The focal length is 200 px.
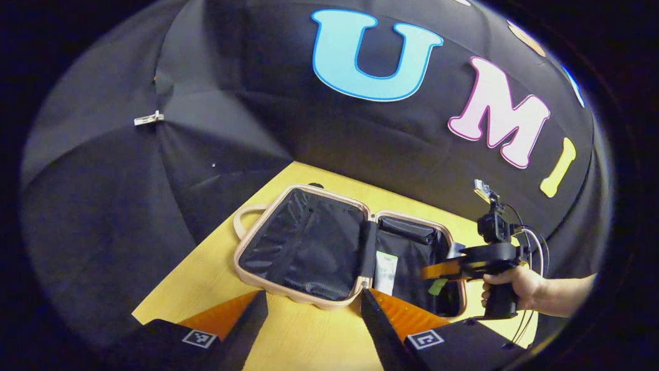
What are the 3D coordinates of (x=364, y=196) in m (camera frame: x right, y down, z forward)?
(0.113, 0.040, 0.653)

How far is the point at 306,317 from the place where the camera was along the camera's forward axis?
28.5 cm

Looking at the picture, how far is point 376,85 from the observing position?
17.01 inches

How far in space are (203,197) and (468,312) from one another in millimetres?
902

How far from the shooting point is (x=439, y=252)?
18.31 inches

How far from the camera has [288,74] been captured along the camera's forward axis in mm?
463

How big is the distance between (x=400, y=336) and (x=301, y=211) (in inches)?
16.99

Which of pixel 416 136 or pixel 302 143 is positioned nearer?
pixel 416 136

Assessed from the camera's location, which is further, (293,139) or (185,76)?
(293,139)

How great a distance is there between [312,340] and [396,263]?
278mm

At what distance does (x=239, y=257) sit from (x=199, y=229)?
39.4cm

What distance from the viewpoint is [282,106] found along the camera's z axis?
0.544 m

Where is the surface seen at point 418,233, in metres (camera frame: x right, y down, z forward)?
(0.246, 0.143, 0.499)

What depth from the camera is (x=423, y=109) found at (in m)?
0.446

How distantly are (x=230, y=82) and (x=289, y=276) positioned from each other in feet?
2.021

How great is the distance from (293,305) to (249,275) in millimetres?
102

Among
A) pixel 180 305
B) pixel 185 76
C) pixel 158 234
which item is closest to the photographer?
pixel 180 305

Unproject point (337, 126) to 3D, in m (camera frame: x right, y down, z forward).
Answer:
(0.025, -0.194, 0.559)

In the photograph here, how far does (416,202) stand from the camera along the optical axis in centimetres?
67.9

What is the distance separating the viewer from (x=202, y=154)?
56.8cm

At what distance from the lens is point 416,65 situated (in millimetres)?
371

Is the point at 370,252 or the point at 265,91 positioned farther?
the point at 265,91

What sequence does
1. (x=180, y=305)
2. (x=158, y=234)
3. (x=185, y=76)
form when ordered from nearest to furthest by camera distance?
(x=180, y=305), (x=185, y=76), (x=158, y=234)
